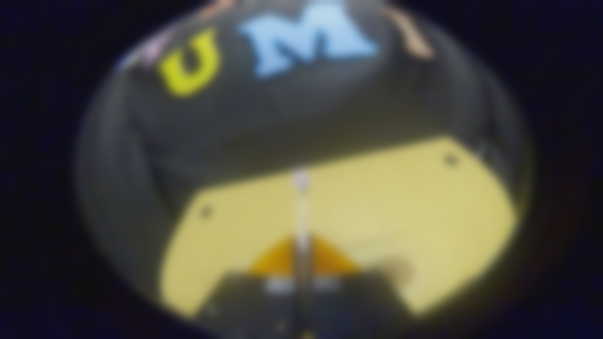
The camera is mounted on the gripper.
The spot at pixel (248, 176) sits 592 mm from the camera.
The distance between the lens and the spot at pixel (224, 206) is 464 mm.
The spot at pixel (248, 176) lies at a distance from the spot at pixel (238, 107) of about 314 mm.
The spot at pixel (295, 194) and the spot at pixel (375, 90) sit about 422 mm from each other.
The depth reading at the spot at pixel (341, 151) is 496 mm.
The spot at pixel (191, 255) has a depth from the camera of 299 mm.
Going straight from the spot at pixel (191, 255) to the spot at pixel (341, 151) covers 632 mm.
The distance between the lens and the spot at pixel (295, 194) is 431 mm.
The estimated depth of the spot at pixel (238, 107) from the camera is 401 mm.
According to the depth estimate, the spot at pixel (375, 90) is 339 mm from the camera.
